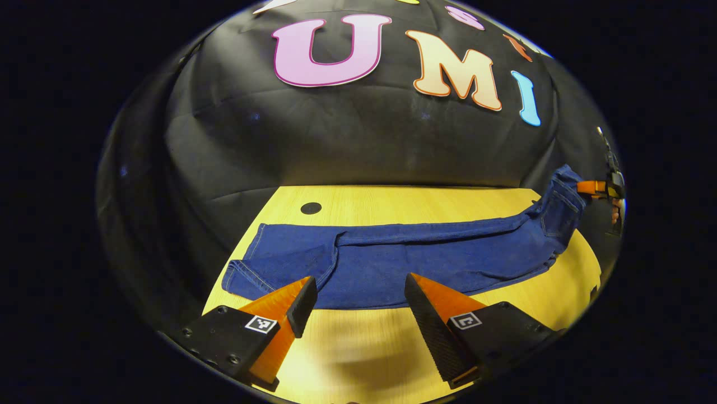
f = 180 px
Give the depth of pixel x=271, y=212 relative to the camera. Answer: ~43.6 centimetres
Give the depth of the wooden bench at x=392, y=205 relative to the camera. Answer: ~46.8 centimetres
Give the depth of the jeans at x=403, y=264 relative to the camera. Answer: ~28.5 centimetres
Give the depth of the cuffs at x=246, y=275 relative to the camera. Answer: ~22.8 centimetres
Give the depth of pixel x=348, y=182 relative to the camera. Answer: ~54.7 centimetres
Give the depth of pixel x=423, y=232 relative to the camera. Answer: ~35.1 centimetres
